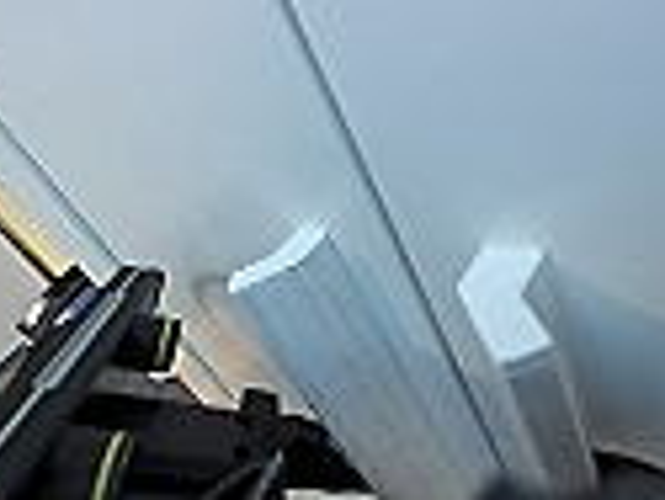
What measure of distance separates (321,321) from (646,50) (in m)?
0.105

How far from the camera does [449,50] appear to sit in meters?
0.081

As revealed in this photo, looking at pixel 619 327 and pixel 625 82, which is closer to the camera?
pixel 625 82

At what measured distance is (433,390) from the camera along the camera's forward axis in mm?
157

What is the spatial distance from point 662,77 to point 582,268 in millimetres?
40

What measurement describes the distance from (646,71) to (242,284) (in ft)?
0.348

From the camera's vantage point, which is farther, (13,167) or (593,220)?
(13,167)

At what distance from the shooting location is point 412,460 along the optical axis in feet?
0.562

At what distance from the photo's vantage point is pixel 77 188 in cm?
28.3

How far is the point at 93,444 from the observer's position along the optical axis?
101 millimetres

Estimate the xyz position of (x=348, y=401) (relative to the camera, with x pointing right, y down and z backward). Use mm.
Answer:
(6, 51, -155)

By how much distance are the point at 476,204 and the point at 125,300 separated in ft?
0.383

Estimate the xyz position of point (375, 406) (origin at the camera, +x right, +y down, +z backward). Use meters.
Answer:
(0.015, 0.054, -0.159)

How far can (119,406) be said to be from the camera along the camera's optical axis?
150 mm

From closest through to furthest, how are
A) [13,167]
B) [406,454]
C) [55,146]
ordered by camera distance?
1. [406,454]
2. [55,146]
3. [13,167]

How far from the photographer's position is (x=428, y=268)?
0.121 metres

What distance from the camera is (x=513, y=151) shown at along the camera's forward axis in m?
0.085

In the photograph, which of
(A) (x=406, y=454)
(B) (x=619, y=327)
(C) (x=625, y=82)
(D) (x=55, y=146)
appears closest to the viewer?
(C) (x=625, y=82)

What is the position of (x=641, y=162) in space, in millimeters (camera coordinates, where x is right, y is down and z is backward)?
(50, -14, -72)

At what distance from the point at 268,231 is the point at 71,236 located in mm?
247

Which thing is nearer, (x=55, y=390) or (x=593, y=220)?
(x=593, y=220)

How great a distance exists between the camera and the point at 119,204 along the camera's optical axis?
0.253 metres

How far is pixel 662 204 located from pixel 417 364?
0.308 ft
